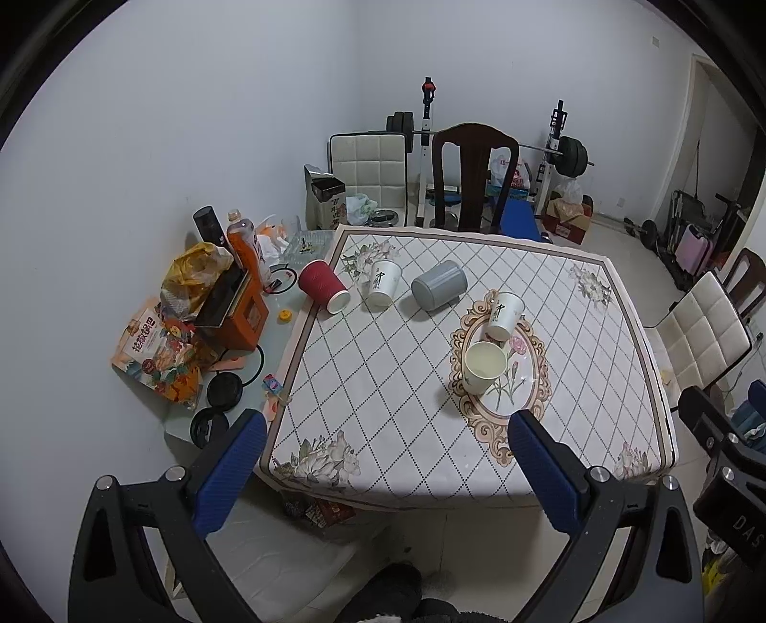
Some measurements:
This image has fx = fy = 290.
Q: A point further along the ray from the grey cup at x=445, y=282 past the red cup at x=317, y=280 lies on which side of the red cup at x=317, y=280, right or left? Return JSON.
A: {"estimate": "left"}
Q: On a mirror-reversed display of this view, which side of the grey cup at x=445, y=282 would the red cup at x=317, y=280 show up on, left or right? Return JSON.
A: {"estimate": "right"}
